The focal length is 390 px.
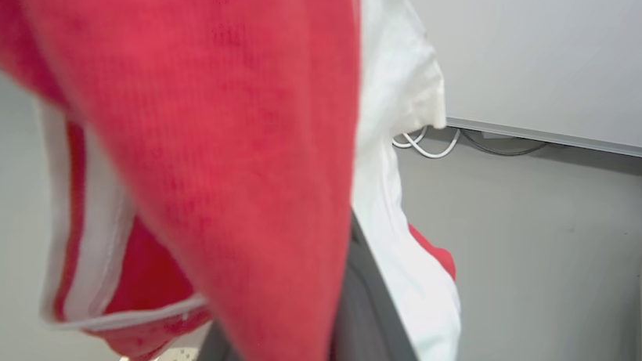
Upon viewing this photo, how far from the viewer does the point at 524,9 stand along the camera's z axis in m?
0.509

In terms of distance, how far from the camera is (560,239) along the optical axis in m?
0.595

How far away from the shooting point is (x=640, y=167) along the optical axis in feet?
2.177

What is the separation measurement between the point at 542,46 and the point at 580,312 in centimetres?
37.0

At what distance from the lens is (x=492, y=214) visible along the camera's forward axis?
639 mm

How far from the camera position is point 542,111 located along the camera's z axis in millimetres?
614

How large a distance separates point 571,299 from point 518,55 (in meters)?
0.354

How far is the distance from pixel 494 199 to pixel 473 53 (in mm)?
247

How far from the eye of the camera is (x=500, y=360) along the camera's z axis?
49.5cm

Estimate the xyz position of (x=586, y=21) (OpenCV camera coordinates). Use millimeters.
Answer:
(350, -209, 492)

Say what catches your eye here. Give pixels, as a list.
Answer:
- red cloth (204, 80)

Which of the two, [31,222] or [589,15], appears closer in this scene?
[589,15]

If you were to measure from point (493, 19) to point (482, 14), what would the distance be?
0.055 feet

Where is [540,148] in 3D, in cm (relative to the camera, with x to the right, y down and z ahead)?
(41.1, -6.1, 71.9)

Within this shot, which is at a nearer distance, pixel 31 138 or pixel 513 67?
pixel 513 67

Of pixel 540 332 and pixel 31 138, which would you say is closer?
pixel 540 332

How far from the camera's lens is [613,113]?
1.874ft

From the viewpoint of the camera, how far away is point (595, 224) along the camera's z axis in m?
0.604
